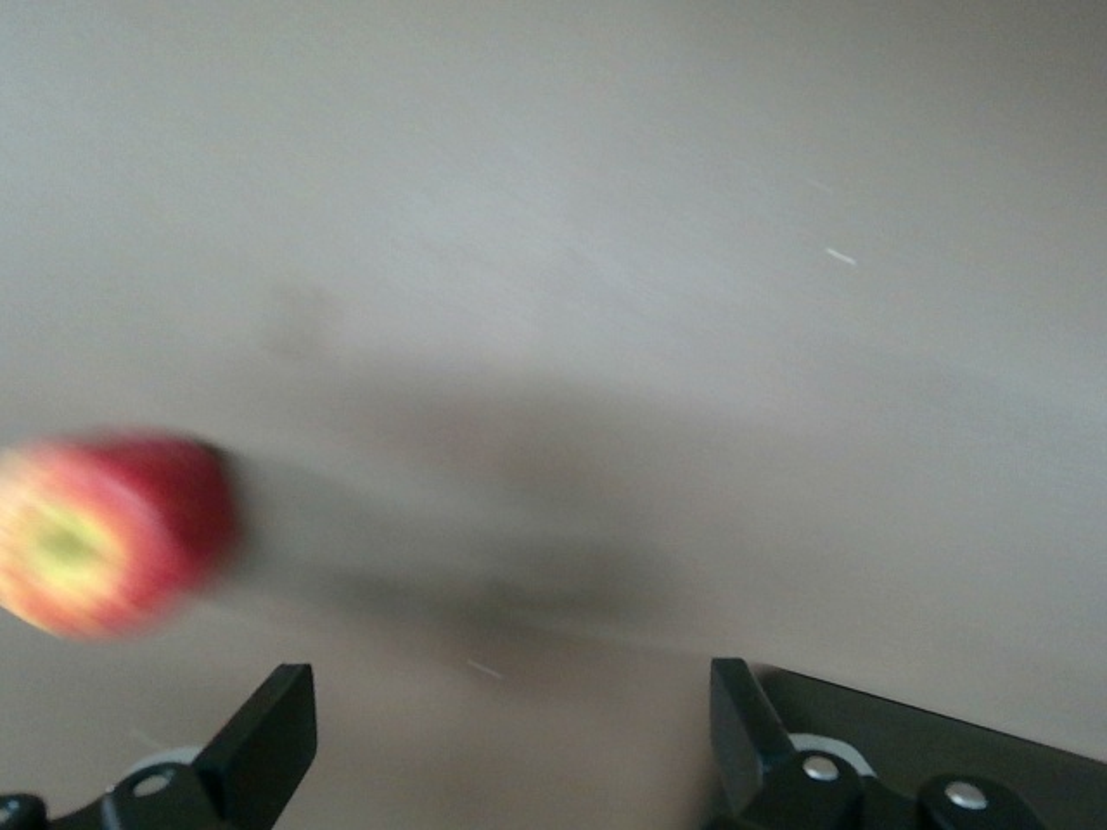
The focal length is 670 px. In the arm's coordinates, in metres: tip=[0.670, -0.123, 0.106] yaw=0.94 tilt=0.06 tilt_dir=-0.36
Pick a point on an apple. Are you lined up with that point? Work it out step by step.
Apple: pixel (121, 519)
Spot straight below the gripper: (529, 537)
Error right in the picture ≈ -0.127 m
Error up in the picture ≈ 0.026 m
Picture right, in the arm's axes = (cos(yaw), sin(yaw)) = (cos(0.94), sin(0.94)) = (0.590, 0.808)
Picture up, in the arm's axes = (-sin(yaw), cos(yaw)) = (-0.808, 0.590)
Move = error right × picture right + error up × picture up = -0.127 × (0.590, 0.808) + 0.026 × (-0.808, 0.590) = (-0.096, -0.087) m
Goal = tip + move = (0.670, -0.123) + (-0.096, -0.087) = (0.574, -0.210) m
Distance to move = √((-0.096)² + (-0.087)²) = 0.130 m
Lined up (within 0.02 m)? 0.130 ≥ 0.02, so no
